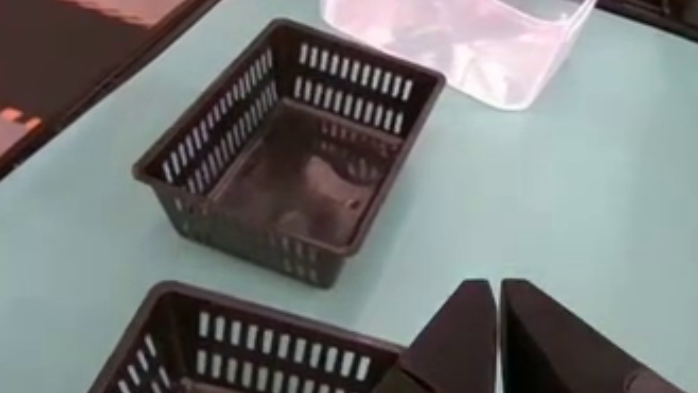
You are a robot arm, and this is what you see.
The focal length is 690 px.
What's the z-distance of point [535, 224] from the camera?
A. 16.2 in
B. 31.8 in
C. 8.3 in
A.
What's the z-distance of point [266, 268] from the camera?
A. 9.8 in
B. 14.3 in
B.
What's the z-distance of point [667, 64] from the camera?
A. 5.5 in
B. 21.6 in
C. 10.9 in
D. 43.0 in
B.
What's the z-distance of point [276, 13] from the camera?
A. 20.8 in
B. 6.7 in
C. 14.2 in
D. 9.7 in
A.
What's the z-distance of point [141, 285] from the camera?
A. 13.7 in
B. 20.2 in
A.
What's the z-distance of point [669, 22] from the camera?
A. 31.9 in
B. 22.8 in
B.
